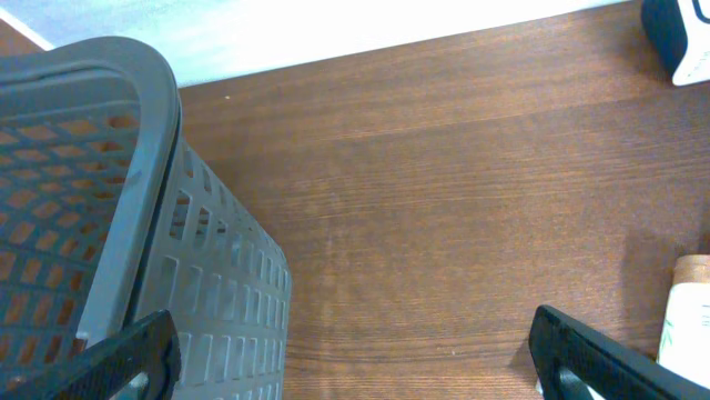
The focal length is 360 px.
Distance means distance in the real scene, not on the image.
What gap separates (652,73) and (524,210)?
230mm

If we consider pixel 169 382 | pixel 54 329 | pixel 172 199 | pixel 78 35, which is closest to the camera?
pixel 169 382

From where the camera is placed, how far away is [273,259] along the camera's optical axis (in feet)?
1.174

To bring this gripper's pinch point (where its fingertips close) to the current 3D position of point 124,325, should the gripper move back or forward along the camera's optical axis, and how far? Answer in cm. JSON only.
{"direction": "forward", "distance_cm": 3.9}

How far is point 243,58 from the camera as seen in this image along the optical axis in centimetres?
55.0

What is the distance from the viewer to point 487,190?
411mm

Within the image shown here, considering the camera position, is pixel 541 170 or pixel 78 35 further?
pixel 78 35

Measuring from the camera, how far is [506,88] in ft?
1.494

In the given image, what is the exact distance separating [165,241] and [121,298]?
0.138ft

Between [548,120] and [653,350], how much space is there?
0.256 m

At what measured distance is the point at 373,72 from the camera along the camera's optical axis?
515mm

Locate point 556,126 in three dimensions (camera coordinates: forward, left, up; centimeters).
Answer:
(42.1, -23.6, 8.8)

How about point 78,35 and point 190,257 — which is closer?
point 190,257

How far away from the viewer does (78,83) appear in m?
0.200

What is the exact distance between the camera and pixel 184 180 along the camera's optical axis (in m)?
0.202

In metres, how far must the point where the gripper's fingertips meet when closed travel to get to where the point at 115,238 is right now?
0.105

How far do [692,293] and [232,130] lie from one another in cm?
55.2

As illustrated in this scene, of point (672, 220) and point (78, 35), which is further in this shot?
point (78, 35)

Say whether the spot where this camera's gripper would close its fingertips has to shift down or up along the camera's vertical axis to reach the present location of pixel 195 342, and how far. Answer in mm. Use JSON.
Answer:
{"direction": "down", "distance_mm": 47}

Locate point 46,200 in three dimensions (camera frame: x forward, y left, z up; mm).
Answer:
(351, 306, 0)

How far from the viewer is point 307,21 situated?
49.4 cm

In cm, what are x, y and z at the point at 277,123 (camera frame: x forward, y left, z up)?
(52.0, 11.3, 11.1)

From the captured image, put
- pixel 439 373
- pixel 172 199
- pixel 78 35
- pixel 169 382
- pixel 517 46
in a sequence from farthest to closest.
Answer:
pixel 78 35
pixel 517 46
pixel 439 373
pixel 172 199
pixel 169 382

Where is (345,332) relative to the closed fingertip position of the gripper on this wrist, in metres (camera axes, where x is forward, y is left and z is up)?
(0.291, 0.010, -0.108)

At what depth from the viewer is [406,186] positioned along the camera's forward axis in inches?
17.18

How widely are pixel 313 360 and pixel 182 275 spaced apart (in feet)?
0.767

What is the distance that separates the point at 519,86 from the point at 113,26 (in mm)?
554
